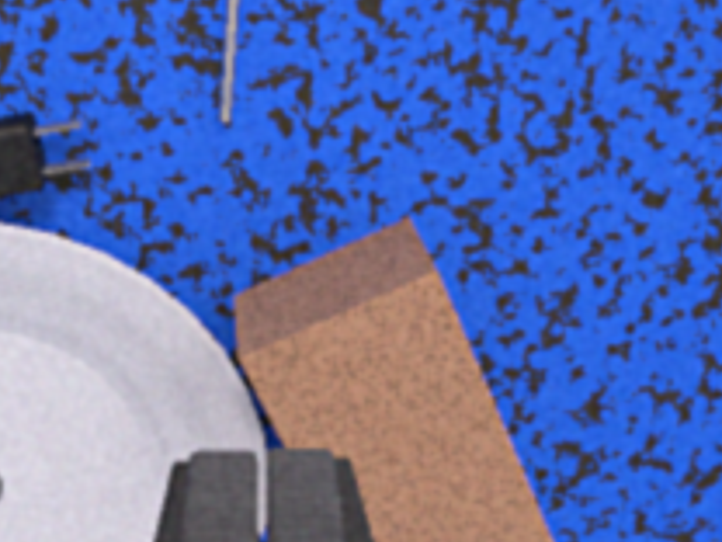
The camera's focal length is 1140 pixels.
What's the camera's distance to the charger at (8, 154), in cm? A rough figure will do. The camera is 34 cm from the charger at (8, 154).
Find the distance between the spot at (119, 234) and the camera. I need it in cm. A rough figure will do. 38 cm from the camera.
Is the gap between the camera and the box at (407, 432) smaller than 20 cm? nope
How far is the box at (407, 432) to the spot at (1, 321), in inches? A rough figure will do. I get 6 in.
